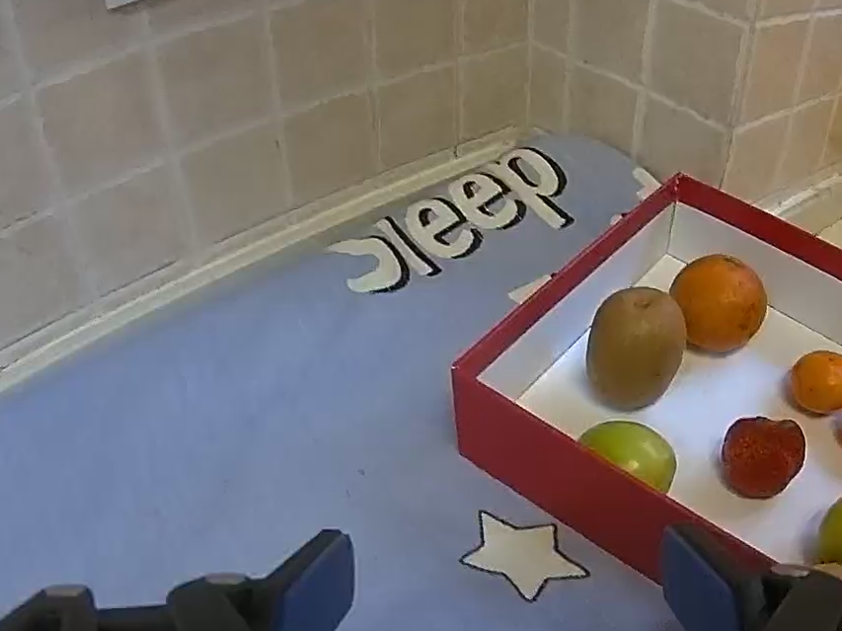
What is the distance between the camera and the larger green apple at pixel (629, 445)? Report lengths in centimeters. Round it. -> 34 centimeters
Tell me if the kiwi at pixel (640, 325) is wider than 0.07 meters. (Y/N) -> N
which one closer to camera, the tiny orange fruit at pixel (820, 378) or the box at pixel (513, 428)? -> the box
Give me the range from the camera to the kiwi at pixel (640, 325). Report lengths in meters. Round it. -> 0.37 meters
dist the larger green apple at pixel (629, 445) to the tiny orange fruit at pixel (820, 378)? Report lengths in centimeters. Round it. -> 14 centimeters
